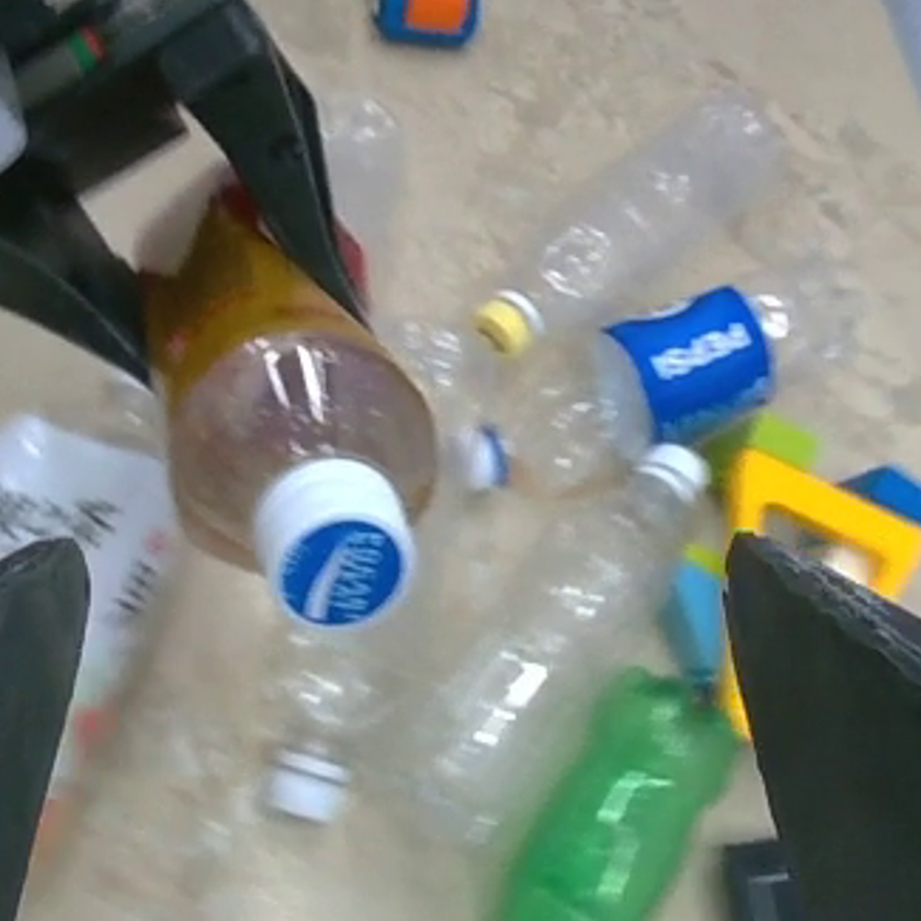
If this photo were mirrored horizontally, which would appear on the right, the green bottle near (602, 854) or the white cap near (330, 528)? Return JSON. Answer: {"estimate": "the white cap"}
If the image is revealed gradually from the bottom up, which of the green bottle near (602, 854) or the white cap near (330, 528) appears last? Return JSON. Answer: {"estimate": "the white cap"}
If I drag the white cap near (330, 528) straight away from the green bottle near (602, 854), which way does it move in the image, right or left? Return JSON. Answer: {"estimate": "left"}
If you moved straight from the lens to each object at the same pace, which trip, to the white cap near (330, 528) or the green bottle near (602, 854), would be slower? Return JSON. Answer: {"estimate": "the green bottle"}
